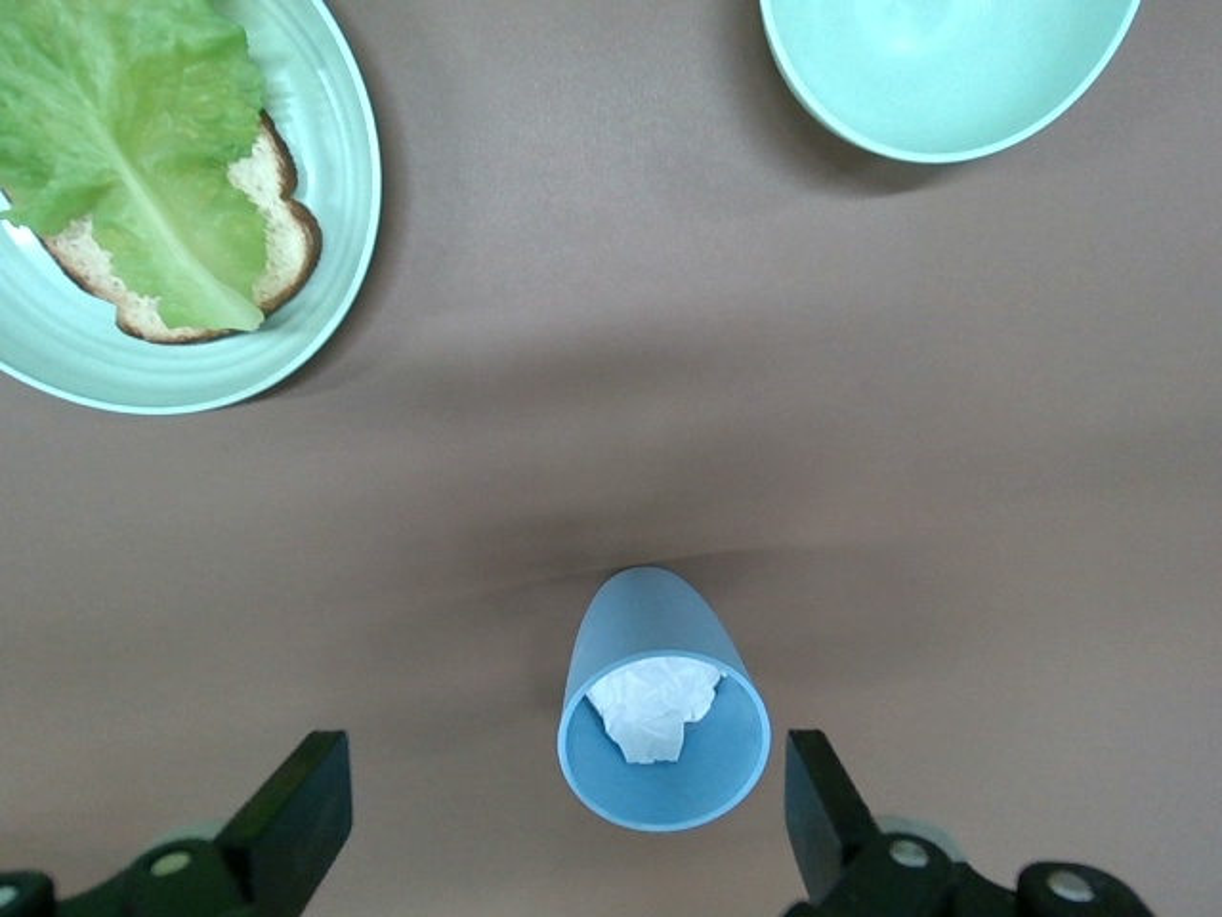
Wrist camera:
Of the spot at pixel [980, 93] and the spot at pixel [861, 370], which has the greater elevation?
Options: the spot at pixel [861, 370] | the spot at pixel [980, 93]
the spot at pixel [980, 93]
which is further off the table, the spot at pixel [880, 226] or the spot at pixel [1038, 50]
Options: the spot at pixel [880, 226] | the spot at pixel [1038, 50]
the spot at pixel [1038, 50]
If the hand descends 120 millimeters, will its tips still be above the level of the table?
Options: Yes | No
Yes
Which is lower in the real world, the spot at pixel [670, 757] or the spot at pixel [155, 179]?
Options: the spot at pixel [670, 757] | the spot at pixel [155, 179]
the spot at pixel [155, 179]
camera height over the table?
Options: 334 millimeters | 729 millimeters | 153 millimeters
334 millimeters
